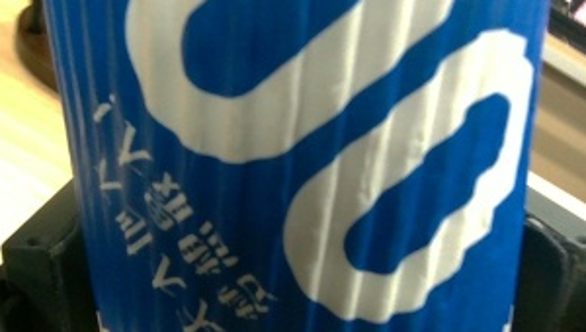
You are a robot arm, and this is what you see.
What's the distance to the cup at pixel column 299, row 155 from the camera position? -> 0.046 m from the camera.
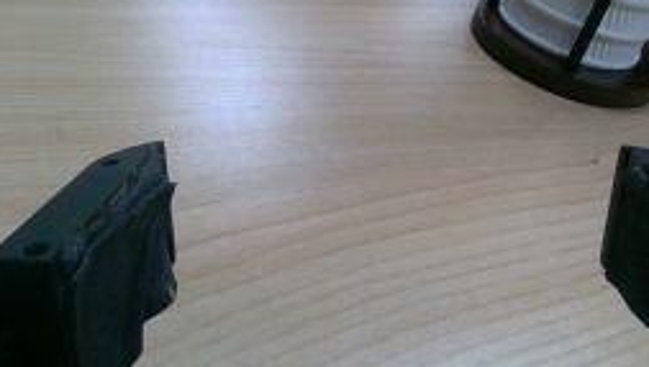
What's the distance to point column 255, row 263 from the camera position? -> 0.157 m from the camera.
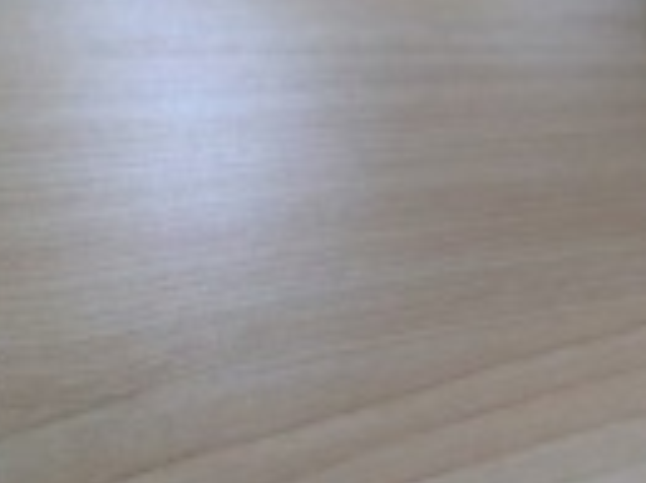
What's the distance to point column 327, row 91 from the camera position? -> 0.227 m from the camera.
